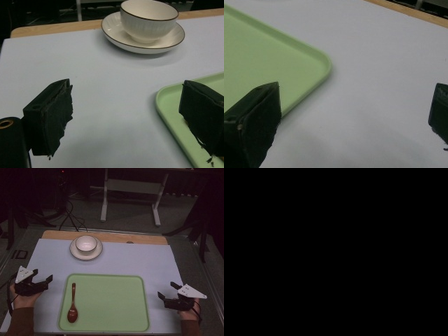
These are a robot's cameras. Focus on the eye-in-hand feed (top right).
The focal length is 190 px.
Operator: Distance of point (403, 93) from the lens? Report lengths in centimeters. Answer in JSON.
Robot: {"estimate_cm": 22.4}
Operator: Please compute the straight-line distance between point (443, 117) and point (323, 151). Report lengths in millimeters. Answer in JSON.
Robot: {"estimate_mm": 111}
